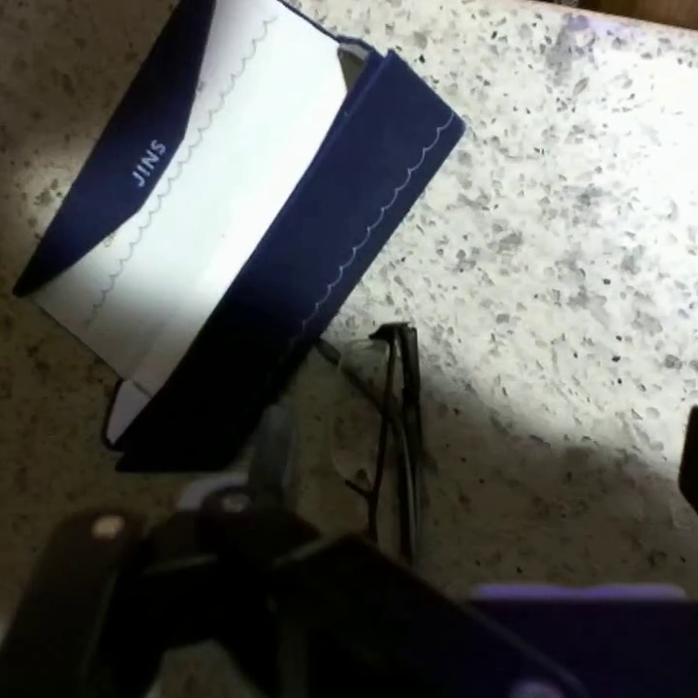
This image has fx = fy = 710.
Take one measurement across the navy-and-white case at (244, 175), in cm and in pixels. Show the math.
True size: about 16.4 cm
Edge pixels: (108, 366), (345, 35)
Size in the image = sqrt((345 - 108)^2 + (366 - 35)^2) = 407 px
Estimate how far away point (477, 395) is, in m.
0.262
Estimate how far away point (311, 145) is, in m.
0.271
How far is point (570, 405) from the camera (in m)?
0.253
